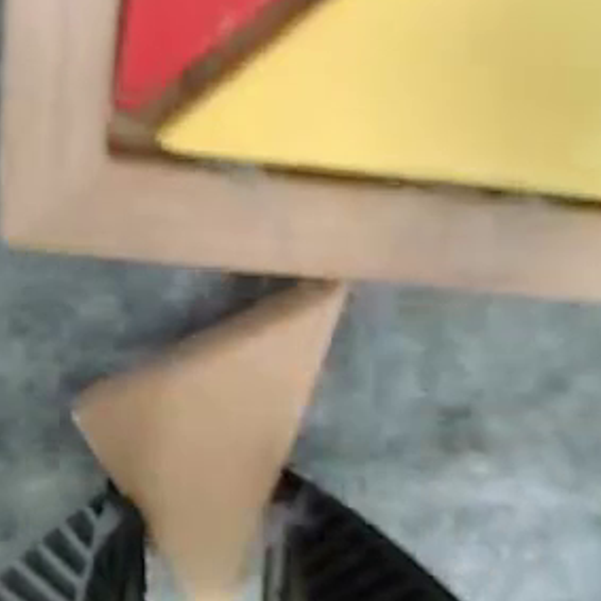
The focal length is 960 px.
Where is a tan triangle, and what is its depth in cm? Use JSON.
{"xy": [213, 427], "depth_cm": 11.1}
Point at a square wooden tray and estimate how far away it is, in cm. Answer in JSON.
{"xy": [434, 236], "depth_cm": 10.4}
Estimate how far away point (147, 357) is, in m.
0.113
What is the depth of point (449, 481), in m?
0.127
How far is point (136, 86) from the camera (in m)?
0.094
